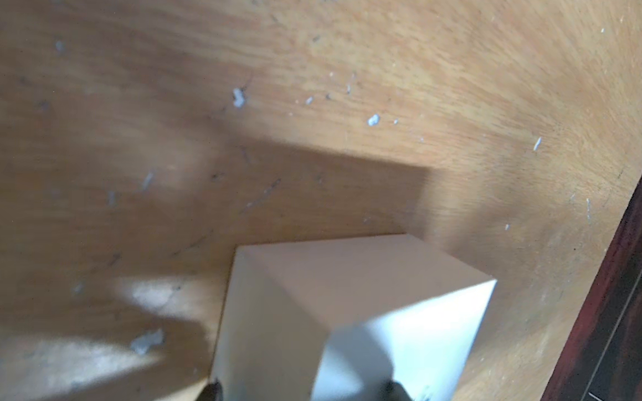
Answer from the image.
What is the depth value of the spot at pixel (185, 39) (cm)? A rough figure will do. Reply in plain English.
In this image, the depth of the spot at pixel (185, 39) is roughly 7 cm.

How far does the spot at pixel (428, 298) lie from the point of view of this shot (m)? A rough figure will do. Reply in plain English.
The spot at pixel (428, 298) sits 0.10 m from the camera.

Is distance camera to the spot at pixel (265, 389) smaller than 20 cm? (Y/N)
Y

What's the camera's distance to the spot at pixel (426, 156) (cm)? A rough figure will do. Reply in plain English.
The spot at pixel (426, 156) lies at roughly 14 cm from the camera.

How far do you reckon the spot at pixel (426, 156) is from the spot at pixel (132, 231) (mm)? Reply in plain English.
The distance separating the spot at pixel (426, 156) and the spot at pixel (132, 231) is roughly 103 mm.

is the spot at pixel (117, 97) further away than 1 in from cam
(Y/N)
Y

